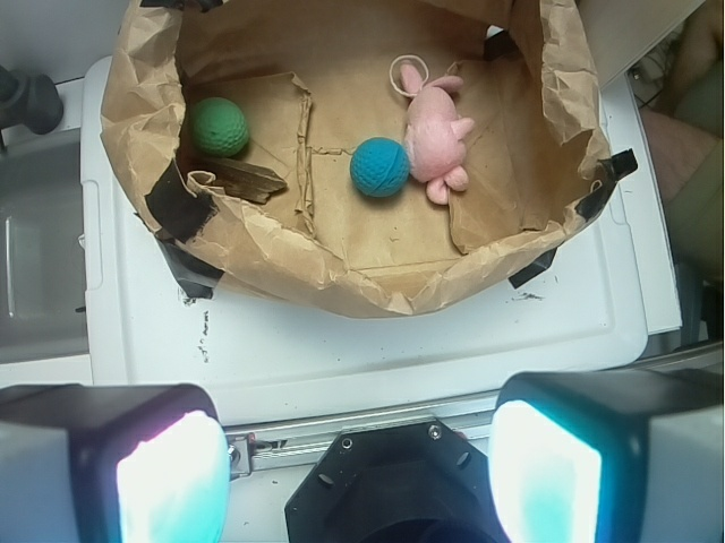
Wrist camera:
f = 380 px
> Pixel (452, 224) — depth?
26.8 cm
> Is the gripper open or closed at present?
The gripper is open, with a wide gap between its two fingers.
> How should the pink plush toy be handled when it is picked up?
It should be grasped gently around the middle of its body, as it is soft and may deform under pressure.
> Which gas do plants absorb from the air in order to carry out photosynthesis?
Carbon dioxide.
> Estimate depth: pixel (32, 278).
30.5 cm
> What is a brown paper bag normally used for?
It is normally used for carrying or holding goods such as groceries.
> Which is further into the scene, pixel (389, 492) or the pink bunny located at (436, 134)?
the pink bunny located at (436, 134)
